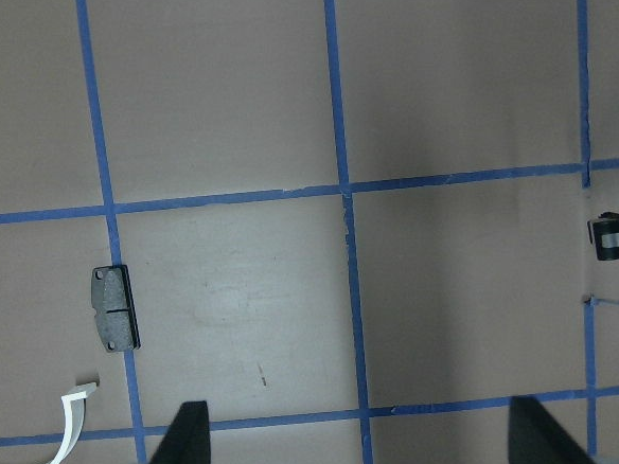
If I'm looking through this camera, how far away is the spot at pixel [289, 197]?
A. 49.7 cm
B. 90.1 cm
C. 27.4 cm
A
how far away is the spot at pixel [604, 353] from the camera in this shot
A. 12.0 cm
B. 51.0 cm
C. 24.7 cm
B
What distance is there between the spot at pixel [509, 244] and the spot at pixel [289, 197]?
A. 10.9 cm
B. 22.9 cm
B
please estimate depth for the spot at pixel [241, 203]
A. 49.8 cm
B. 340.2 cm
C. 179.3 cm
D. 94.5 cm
A
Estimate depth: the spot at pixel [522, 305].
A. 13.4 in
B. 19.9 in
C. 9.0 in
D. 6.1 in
B
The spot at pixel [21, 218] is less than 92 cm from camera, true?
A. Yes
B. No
A
